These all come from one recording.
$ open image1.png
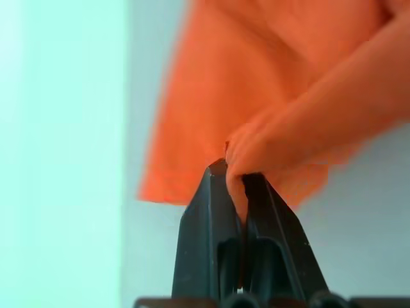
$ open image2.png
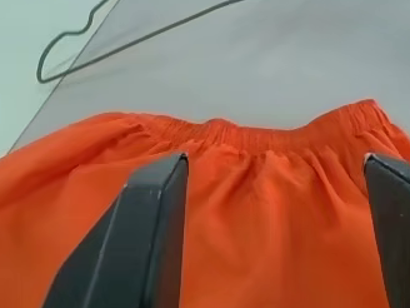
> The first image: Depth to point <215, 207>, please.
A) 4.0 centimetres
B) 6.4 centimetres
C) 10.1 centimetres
B) 6.4 centimetres
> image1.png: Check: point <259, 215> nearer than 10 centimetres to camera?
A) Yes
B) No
A) Yes
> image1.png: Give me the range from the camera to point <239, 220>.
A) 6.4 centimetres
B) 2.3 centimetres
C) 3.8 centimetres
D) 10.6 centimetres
A) 6.4 centimetres
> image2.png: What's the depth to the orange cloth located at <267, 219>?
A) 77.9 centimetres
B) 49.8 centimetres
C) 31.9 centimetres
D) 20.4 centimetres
C) 31.9 centimetres
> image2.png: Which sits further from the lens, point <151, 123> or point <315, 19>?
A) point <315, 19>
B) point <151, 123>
A) point <315, 19>
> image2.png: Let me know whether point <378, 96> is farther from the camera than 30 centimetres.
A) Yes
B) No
A) Yes
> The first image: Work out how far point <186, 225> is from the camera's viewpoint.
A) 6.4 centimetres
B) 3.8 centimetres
A) 6.4 centimetres
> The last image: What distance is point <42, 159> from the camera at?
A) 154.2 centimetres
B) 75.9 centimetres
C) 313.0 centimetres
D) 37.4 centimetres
D) 37.4 centimetres
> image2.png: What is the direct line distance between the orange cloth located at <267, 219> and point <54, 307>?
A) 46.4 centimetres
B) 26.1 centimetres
B) 26.1 centimetres
